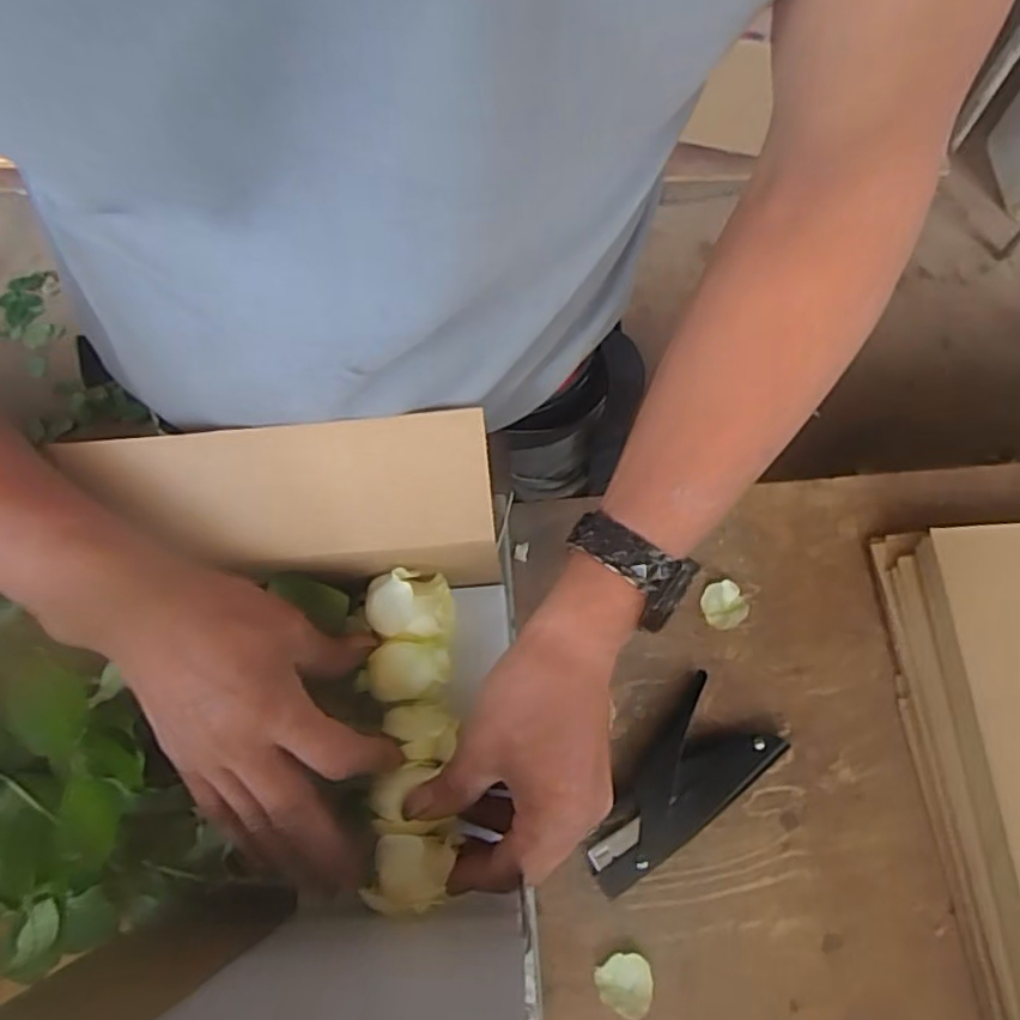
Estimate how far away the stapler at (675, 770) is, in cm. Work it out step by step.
Edges: (754, 726), (608, 897)
True span ≈ 15.0 cm
Apparent span = sqrt((754 - 608)^2 + (897 - 726)^2) = 225 px
Focal length ≈ 710 px
Depth = focal length * true span / apparent span = 710 * 15.0 / 225 = 47.3 cm
